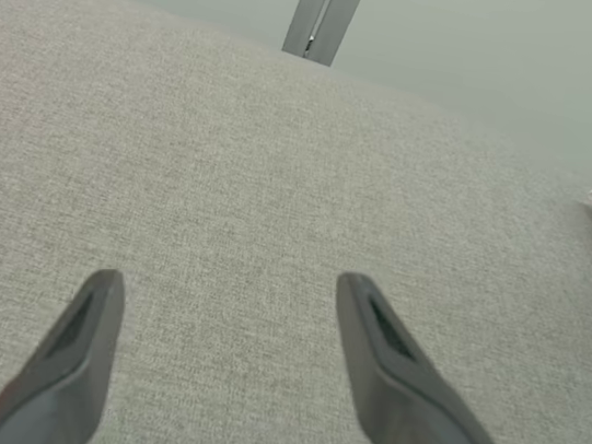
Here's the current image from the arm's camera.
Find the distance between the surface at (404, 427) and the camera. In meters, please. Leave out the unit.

0.077

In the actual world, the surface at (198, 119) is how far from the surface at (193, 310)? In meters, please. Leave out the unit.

0.129

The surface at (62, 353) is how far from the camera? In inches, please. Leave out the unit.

3.0

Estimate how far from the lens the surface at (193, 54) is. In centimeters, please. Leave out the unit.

35.6

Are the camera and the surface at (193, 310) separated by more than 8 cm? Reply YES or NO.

YES

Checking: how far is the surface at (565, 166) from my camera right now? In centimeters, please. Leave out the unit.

44.6

